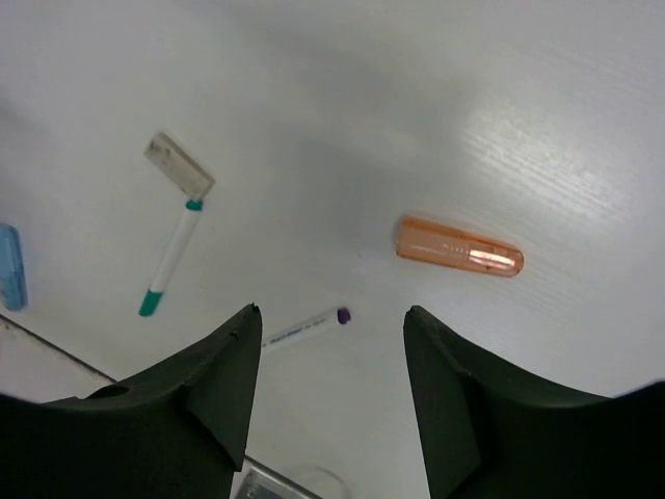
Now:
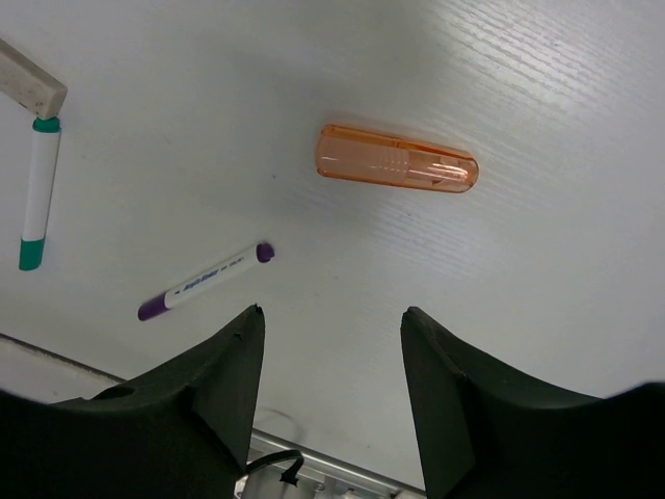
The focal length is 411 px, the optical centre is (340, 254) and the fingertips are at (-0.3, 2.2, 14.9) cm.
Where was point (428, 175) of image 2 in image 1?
[484, 262]
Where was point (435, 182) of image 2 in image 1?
[489, 267]
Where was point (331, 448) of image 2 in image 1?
out of view
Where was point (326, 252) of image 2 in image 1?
[394, 320]
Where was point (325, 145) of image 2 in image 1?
[404, 232]
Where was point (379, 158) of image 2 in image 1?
[446, 246]
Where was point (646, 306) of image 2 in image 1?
out of view
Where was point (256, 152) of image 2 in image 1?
[348, 236]
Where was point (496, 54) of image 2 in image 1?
[536, 177]
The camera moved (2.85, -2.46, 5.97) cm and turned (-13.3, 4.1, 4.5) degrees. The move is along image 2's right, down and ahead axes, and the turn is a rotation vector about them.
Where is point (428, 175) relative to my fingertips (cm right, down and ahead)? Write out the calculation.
In image 1: (484, 262)
Lens distortion: small
With the camera's turn undone = (484, 262) rotated by (13.3, -4.1, -4.5) degrees = (451, 156)
Parallax in x = 451 - 428 = 23 px
Pixels from centre = 451 - 340 = 111 px
Depth = (focal length * move right - pixels from centre * move ahead) / parallax = (411 * 2.85 - 111 * 5.97) / 23 = (1171.35 - 662.67) / 23 = 508.68 / 23 = 22.1 cm
Right of the camera = (x - centre x) * depth / focal length = (428 - 340) * 22.1 / 411 = 4.7 cm
Down from the camera = (y - centre y) * depth / focal length = (175 - 254) * 22.1 / 411 = -4.2 cm
Offset = (right, down, depth) - fingertips = (4.7, -4.2, 22.1) - (-0.3, 2.2, 14.9) = (5.0, -6.4, 7.2) cm
Is that point where the fingertips would close? no
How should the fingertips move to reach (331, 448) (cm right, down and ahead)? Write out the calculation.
In image 1: out of view, so can't triangulate
Depth ~ 36.6 cm
Right of the camera ~ -0.7 cm
Down from the camera ~ 17.4 cm
Offset = (right, down, depth) - fingertips = (-0.7, 17.4, 36.6) - (-0.3, 2.2, 14.9) = (-0.4, 15.2, 21.7) cm
Is that point where the fingertips would close? no
